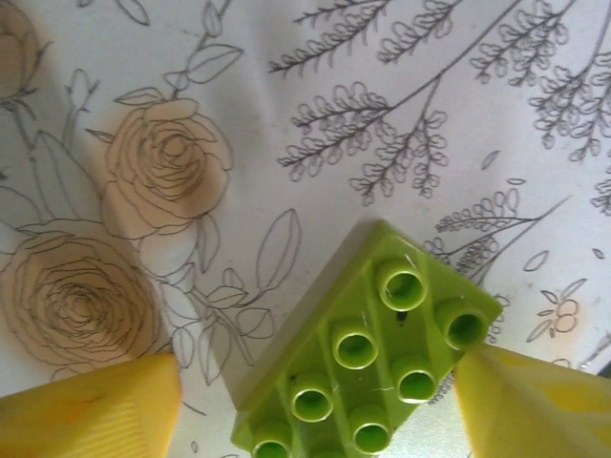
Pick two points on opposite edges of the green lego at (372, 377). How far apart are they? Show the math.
True size ≈ 3.1 cm
Endpoints: (303, 325), (413, 408)
Apparent size = √((413 − 303)² + (408 − 325)²) = 138 px
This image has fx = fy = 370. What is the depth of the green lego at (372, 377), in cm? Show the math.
Distance = focal length × true size ÷ apparent size = 370 × 3.1 ÷ 138 = 8.3 cm
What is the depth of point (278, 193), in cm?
8.1
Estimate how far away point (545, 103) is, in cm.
7.6
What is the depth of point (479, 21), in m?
0.072
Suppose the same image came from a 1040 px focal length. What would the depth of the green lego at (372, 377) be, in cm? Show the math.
Distance = focal length × true size ÷ apparent size = 1040 × 3.1 ÷ 138 = 23.4 cm
